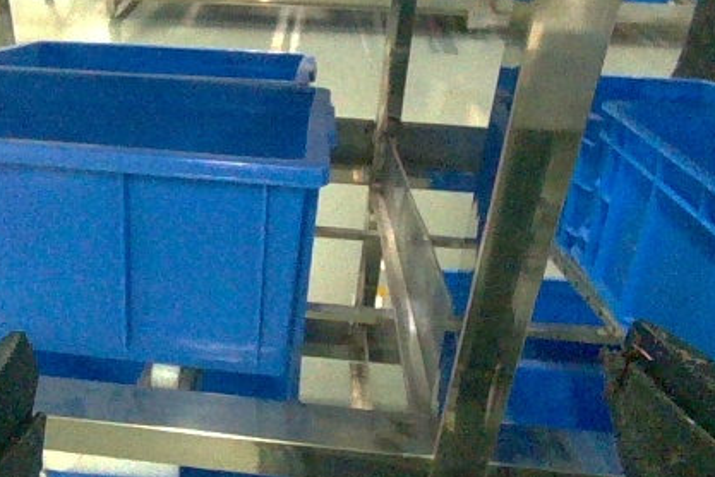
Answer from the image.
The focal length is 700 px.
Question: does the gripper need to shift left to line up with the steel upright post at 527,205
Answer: Nope

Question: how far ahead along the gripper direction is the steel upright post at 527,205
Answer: 0.231 m

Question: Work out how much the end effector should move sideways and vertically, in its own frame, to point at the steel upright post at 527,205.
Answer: 0.127 m right and 0.114 m down

